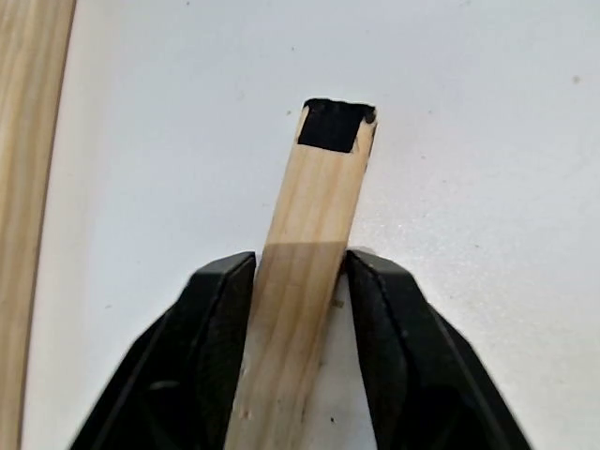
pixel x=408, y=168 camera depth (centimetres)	9.8
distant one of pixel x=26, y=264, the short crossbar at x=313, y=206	pixel x=26, y=264
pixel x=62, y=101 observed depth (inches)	5.2
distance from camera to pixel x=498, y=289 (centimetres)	8.7
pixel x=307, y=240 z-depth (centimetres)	9.2
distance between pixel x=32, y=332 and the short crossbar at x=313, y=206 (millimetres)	132
